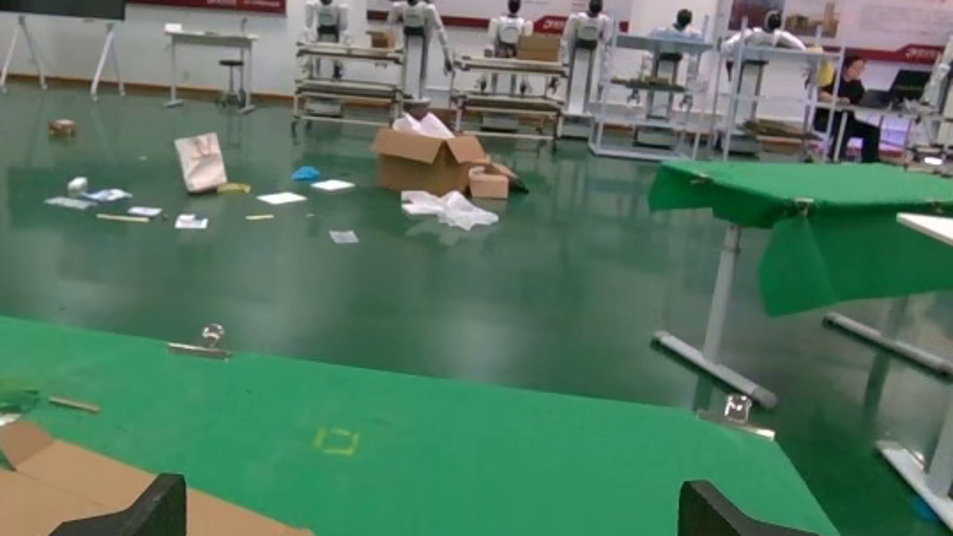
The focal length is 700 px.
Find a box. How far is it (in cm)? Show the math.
Position in the image: (416, 163)
Edges: (379, 158), (469, 167)
Apparent size = √((469 − 379)² + (167 − 158)²) = 90 px
Real size ≈ 59.5 cm
Depth = focal length × real size / apparent size = 700 × 59.5 / 90 = 462.8 cm
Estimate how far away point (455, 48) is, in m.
7.207
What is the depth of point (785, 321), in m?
2.973
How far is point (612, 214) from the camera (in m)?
4.330
